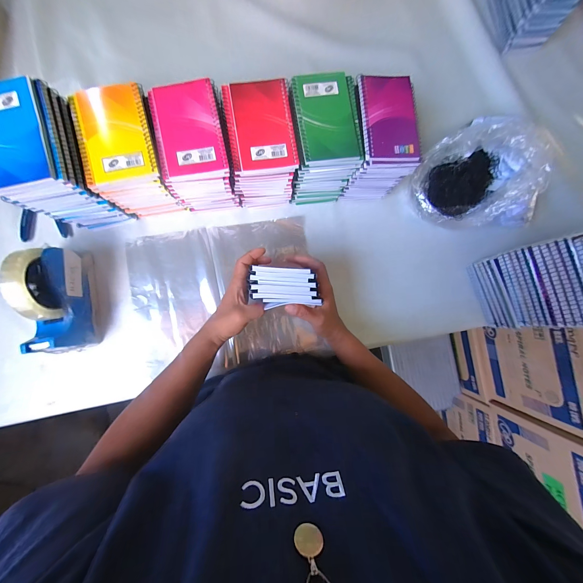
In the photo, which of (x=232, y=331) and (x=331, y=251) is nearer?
(x=232, y=331)

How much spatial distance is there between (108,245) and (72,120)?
18.4 cm

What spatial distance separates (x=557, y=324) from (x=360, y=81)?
0.47 meters

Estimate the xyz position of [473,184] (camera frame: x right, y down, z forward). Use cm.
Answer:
(32.4, -19.1, 44.7)

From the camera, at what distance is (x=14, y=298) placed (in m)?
0.32

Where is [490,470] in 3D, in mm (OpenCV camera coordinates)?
(190, 171, 240)

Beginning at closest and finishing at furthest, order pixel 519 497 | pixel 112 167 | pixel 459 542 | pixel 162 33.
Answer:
pixel 459 542
pixel 519 497
pixel 112 167
pixel 162 33

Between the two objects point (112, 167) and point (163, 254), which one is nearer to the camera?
point (112, 167)

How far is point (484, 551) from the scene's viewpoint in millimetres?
150

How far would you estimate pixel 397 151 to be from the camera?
37.1 centimetres

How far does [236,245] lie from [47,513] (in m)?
0.39

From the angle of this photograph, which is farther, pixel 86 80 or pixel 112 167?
pixel 86 80

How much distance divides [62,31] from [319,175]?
0.55m

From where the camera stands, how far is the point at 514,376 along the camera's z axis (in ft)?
2.45

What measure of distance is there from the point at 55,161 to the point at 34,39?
1.164ft

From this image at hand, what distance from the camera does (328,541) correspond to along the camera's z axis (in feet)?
0.50

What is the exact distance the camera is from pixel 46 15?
0.45 metres

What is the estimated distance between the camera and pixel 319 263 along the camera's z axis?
1.224 feet

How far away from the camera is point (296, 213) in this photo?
0.48 meters

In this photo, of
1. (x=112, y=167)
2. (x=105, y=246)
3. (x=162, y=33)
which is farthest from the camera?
(x=162, y=33)

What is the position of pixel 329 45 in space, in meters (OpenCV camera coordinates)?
(0.081, -0.522, 0.531)

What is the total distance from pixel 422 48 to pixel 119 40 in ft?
2.01

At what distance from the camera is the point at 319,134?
1.159 feet
